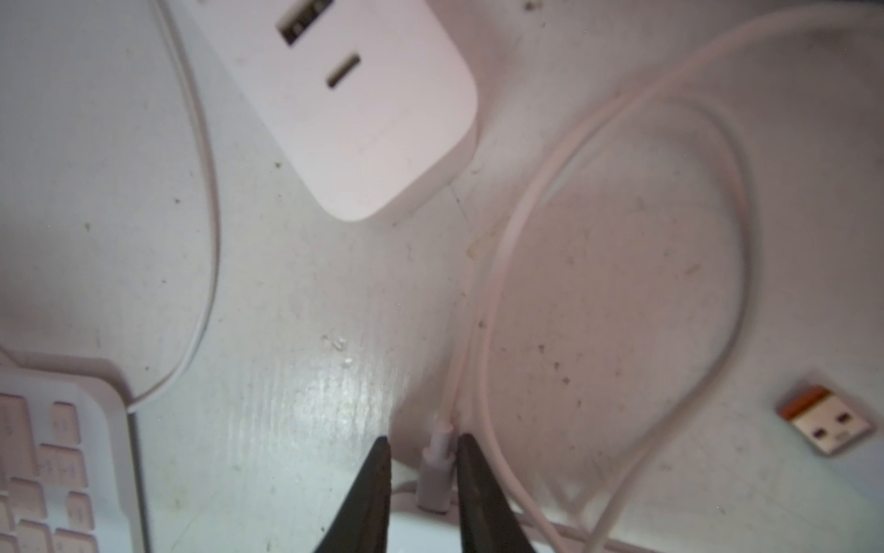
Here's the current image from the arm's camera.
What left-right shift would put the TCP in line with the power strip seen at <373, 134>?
left 1.2 centimeters
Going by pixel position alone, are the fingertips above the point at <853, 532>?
yes
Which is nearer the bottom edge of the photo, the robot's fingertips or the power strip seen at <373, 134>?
the robot's fingertips
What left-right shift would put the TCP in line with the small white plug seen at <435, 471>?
right 0.2 centimeters
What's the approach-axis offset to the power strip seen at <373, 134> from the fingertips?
1.0 centimeters
